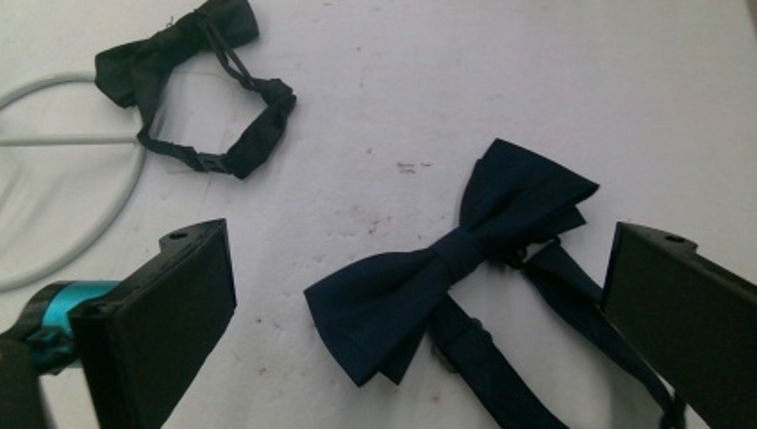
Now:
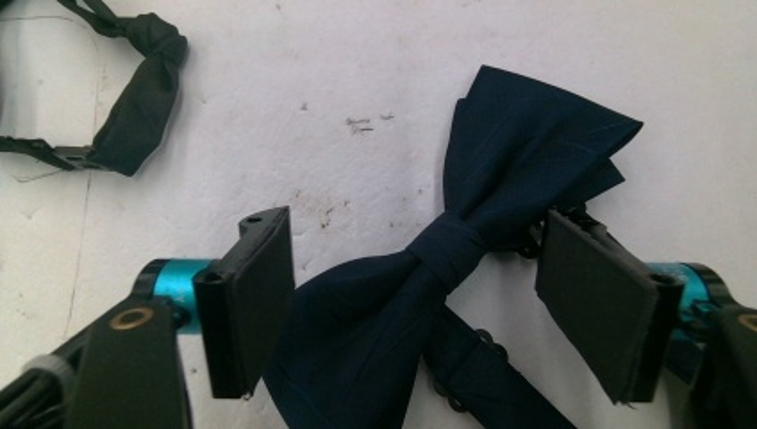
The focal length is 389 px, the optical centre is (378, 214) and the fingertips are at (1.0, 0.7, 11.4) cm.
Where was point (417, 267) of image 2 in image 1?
[433, 258]
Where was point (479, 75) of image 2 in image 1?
[493, 145]
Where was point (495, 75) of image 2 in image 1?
[504, 146]
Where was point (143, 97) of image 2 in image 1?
[262, 129]
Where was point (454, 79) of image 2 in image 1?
[476, 146]
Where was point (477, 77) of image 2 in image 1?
[491, 146]
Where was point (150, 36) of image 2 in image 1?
[276, 92]
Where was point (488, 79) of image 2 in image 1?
[499, 147]
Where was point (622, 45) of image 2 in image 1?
[598, 138]
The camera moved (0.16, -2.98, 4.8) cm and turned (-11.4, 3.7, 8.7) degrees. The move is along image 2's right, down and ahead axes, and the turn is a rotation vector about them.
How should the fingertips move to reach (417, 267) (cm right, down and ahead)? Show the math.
Match in image 1: (433, 258)
Lens distortion: small
With the camera's turn undone = (433, 258) rotated by (11.4, -3.7, -8.7) degrees = (408, 174)
Shift in y = 174 - 267 = -93 px
Pixels from centre = 174 - 214 = -40 px
Depth = (focal length · move down - pixels from centre · move ahead) / shift = (389 · (-2.98) - (-40) · 4.8) / (-93) = (-1159.22 - (-192)) / (-93) = -967.22 / (-93) = 10.4 cm
Right of the camera = (x - centre x) · depth / focal length = (417 - 378) · 10.4 / 389 = 1.0 cm
Down from the camera = (y - centre y) · depth / focal length = (267 - 214) · 10.4 / 389 = 1.4 cm
From the fingertips = (right, down, depth) - fingertips = (1.0, 1.4, 10.4) - (1.0, 0.7, 11.4) = (0.0, 0.7, -1.0) cm
Between the fingers? yes
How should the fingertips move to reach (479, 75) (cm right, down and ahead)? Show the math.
Match in image 1: (493, 145)
Lens distortion: small
With the camera's turn undone = (493, 145) rotated by (11.4, -3.7, -8.7) degrees = (454, 47)
Shift in y = 47 - 75 = -28 px
Pixels from centre = 47 - 214 = -167 px
Depth = (focal length · move down - pixels from centre · move ahead) / shift = (389 · (-2.98) - (-167) · 4.8) / (-28) = (-1159.22 - (-801.6)) / (-28) = -357.62 / (-28) = 12.8 cm
Right of the camera = (x - centre x) · depth / focal length = (479 - 378) · 12.8 / 389 = 3.3 cm
Down from the camera = (y - centre y) · depth / focal length = (75 - 214) · 12.8 / 389 = -4.6 cm
From the fingertips = (right, down, depth) - fingertips = (3.3, -4.6, 12.8) - (1.0, 0.7, 11.4) = (2.3, -5.3, 1.4) cm
Between the fingers? no
